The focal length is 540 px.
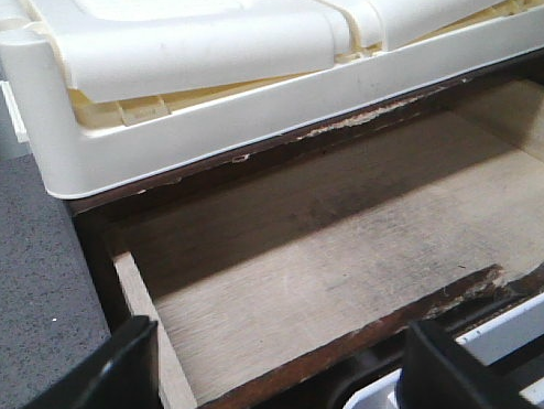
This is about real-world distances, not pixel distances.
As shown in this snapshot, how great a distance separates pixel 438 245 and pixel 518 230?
0.051 meters

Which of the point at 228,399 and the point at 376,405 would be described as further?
the point at 376,405

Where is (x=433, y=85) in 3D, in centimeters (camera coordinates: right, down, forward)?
(9.5, -7.0, 32.0)

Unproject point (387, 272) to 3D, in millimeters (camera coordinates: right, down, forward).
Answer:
(67, 40, 316)

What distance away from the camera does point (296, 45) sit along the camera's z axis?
10.56 inches

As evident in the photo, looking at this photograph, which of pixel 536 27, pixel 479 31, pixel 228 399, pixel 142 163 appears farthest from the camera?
pixel 536 27

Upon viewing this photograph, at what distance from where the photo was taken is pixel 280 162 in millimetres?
283

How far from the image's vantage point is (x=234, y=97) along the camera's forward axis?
262mm

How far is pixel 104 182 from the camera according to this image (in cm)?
24.8

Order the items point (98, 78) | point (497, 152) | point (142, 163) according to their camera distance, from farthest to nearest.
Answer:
1. point (497, 152)
2. point (142, 163)
3. point (98, 78)

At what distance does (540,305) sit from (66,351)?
35.9 centimetres

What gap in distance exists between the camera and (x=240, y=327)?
0.291m

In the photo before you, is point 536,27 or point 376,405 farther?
point 536,27

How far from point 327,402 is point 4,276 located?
42.7cm

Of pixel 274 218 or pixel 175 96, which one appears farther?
pixel 274 218

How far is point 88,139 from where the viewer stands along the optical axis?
0.237 m

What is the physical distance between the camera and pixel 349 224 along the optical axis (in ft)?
1.156

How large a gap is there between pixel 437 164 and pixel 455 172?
0.048 feet

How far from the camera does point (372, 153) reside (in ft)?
1.367

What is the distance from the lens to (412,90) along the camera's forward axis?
1.034 ft

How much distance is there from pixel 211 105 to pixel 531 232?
0.701 ft

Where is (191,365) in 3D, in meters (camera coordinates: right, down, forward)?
(-0.041, 0.081, 0.276)

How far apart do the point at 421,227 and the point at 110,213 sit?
0.639ft
